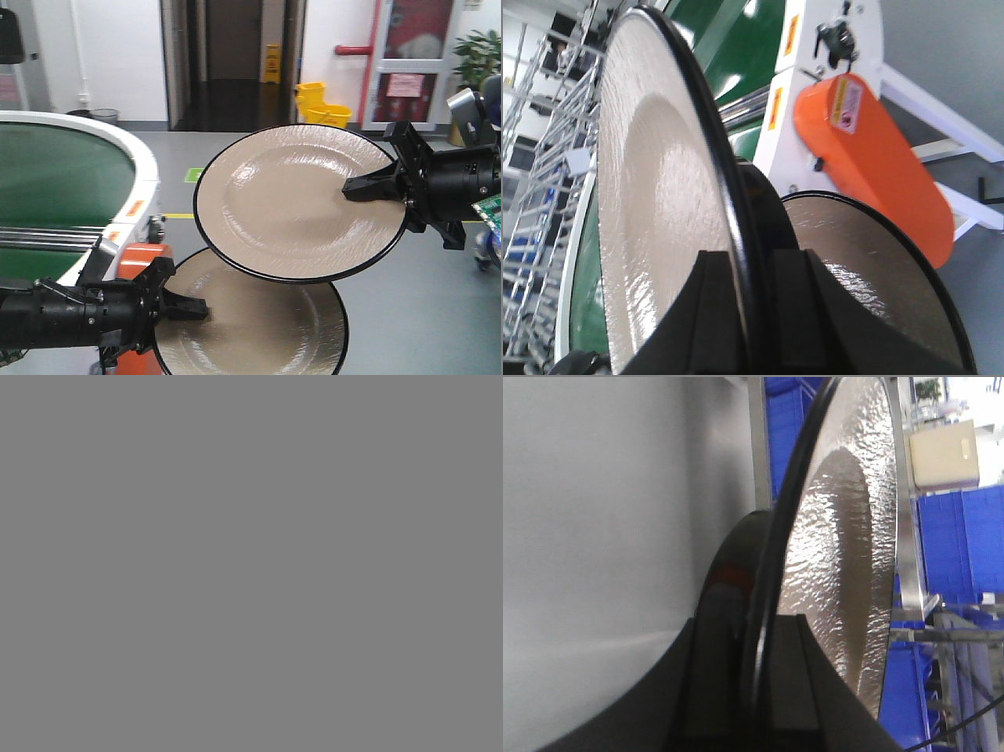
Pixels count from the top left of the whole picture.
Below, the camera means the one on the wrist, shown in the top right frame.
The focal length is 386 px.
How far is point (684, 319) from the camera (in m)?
0.082
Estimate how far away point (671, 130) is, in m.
0.190
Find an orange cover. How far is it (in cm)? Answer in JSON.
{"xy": [871, 156], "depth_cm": 59.8}
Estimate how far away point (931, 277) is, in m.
0.250
